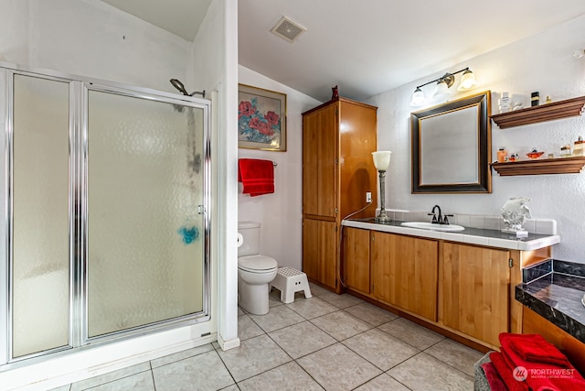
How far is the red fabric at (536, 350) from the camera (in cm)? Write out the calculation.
Opposite edges: (510, 346), (564, 355)
Physical size ≈ 20.5 cm
Apparent size = √((564 − 510)² + (355 − 346)²) = 55 px
Focal length ≈ 260 px
Depth = focal length × physical size ÷ apparent size = 260 × 20.5 ÷ 55 = 96.9 cm
